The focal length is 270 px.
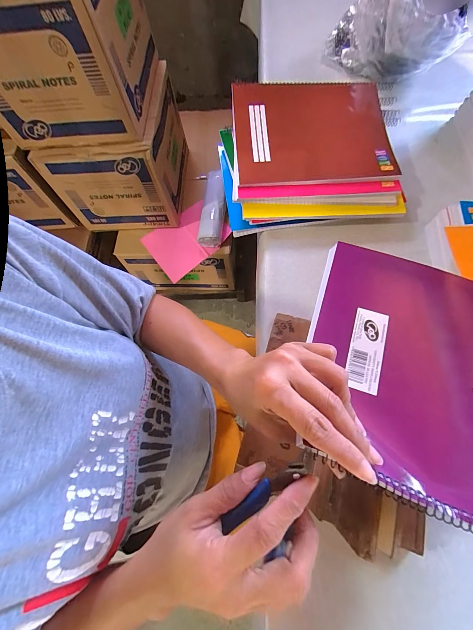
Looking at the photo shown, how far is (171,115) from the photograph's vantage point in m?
0.87

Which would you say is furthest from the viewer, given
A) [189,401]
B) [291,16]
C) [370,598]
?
[291,16]

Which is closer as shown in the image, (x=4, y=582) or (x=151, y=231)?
(x=4, y=582)

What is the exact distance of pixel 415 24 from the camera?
426mm

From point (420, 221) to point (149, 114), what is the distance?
711 millimetres

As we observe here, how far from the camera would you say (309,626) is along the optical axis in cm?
26.7

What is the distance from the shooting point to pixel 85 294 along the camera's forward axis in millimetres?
264

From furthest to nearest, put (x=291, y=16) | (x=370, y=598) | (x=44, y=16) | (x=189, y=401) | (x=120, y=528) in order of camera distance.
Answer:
(x=291, y=16), (x=44, y=16), (x=189, y=401), (x=370, y=598), (x=120, y=528)

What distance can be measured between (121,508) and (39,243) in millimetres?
239

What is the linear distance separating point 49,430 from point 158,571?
4.94 inches

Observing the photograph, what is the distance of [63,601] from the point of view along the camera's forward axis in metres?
0.21

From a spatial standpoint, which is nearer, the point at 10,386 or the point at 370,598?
the point at 10,386

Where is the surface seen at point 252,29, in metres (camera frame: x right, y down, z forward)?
(0.059, -1.077, 1.030)

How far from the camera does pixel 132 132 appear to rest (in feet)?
2.25

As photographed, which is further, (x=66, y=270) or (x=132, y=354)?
(x=132, y=354)

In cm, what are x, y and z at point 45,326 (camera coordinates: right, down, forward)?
(-14.9, 0.9, 21.2)

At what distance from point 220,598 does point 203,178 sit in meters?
1.11

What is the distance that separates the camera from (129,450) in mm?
266

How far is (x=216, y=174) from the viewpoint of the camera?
927 millimetres

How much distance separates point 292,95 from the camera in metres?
0.49

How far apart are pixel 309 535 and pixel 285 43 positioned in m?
1.06

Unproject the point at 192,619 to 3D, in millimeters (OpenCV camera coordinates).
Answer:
(-139, 969, 871)

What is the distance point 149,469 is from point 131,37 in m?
0.92
